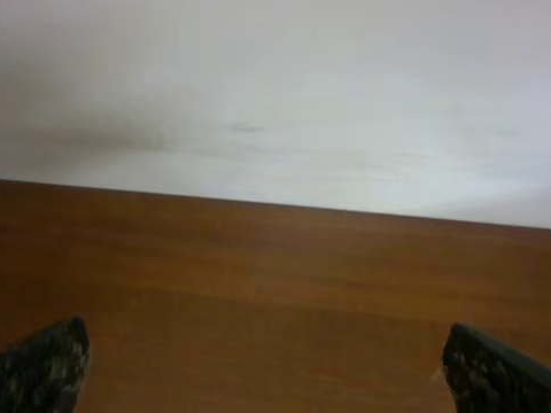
**Question:** Does the worktop at (273, 274) lie beyond 1000 mm of the camera?
**Answer:** no

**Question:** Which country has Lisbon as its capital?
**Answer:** Lisbon is the capital of Portugal.

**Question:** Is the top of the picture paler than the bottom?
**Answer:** Yes, the top is clearly paler than the bottom.

**Question:** When you look at this photo, can you tell me which of the two, pixel (20, 220) or pixel (262, 59), is positioned farther away from the camera that took it?
**Answer:** pixel (20, 220)

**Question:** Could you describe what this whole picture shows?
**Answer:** A smooth brown surface that looks like wood fills the lower part of the view, with a plain whitish area above it. Two dark, speckled gripper tips poke in at the bottom corners, and nothing else stands out.

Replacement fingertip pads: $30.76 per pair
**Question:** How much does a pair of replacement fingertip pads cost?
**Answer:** $30.76 per pair

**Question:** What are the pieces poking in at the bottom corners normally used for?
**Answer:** They are normally used for gripping and holding objects.

